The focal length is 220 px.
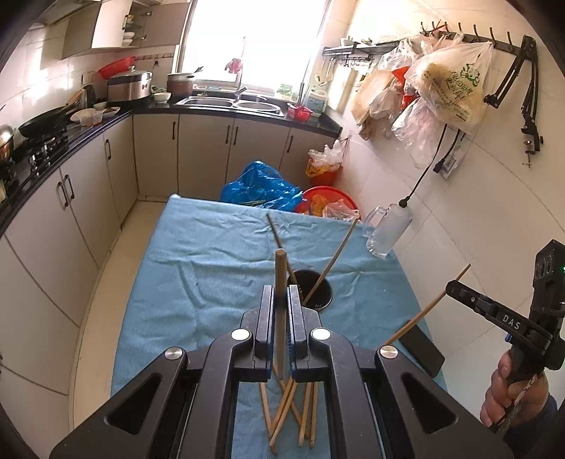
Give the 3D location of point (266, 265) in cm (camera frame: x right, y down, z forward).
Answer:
(-3.3, 6.7, 48.3)

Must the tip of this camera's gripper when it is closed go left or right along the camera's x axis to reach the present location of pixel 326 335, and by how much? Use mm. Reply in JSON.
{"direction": "right", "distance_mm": 18}

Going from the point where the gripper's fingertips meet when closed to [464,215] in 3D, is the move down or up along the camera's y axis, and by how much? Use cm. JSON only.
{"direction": "up", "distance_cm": 9.6}

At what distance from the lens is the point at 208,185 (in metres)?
1.520

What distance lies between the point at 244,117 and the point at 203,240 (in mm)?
1048

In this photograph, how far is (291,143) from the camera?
1.373 metres

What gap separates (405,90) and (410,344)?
82.2 cm

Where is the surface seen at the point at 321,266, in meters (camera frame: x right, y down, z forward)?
(0.099, 0.075, 0.524)

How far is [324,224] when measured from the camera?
65.1 cm

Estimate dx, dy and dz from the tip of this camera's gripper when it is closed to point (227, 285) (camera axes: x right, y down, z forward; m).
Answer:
(-0.107, 0.065, 0.288)

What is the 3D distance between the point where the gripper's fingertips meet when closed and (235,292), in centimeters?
30.7

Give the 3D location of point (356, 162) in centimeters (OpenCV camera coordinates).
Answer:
(42.9, -41.4, 112.8)

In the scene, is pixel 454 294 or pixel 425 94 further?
pixel 425 94

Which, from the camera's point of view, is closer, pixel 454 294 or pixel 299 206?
pixel 454 294

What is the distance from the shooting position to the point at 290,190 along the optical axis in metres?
0.885

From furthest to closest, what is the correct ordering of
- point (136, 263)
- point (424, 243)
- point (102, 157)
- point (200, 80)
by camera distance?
point (200, 80)
point (136, 263)
point (102, 157)
point (424, 243)

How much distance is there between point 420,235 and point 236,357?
31.66 inches

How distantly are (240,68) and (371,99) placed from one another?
0.999 meters

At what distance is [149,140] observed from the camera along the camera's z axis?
118.9cm

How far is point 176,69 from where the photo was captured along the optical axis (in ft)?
4.203

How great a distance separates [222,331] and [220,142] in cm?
127.4

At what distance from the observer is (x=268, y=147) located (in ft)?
4.516

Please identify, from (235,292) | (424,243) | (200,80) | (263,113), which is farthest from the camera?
(200,80)

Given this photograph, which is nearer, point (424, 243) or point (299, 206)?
point (424, 243)

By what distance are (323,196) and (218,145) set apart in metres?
0.792

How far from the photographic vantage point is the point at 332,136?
1352 millimetres

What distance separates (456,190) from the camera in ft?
1.696
